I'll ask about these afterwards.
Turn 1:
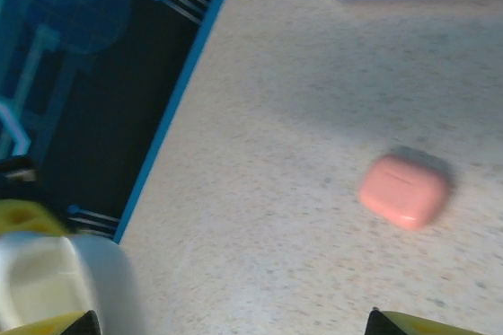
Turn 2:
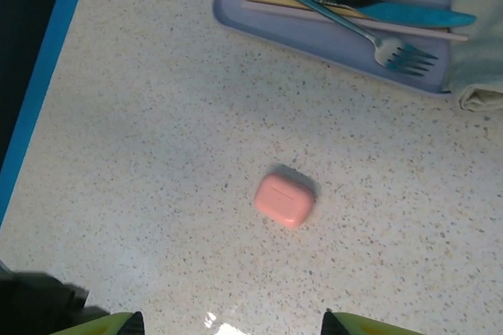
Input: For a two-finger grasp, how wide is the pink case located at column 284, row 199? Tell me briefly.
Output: The pink case located at column 284, row 199: about 58mm.
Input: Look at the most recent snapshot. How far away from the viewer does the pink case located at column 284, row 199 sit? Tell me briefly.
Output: 355mm from the camera.
